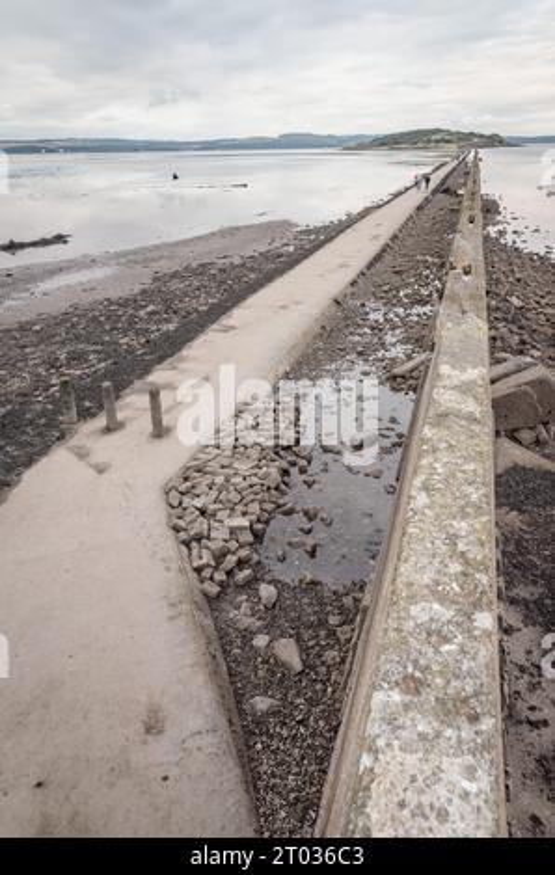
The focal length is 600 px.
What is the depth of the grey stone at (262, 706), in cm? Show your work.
Opposite edges: (247, 706), (278, 706)
True size ~ 27.5 cm
Apparent size = 278 - 247 = 31 px
Depth = focal length * true size / apparent size = 600 * 27.5 / 31 = 532.3 cm
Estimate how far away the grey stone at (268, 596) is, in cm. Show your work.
Opposite edges: (268, 583), (268, 609)
True size ~ 29.0 cm
Apparent size = 609 - 583 = 26 px
Depth = focal length * true size / apparent size = 600 * 29.0 / 26 = 669.2 cm
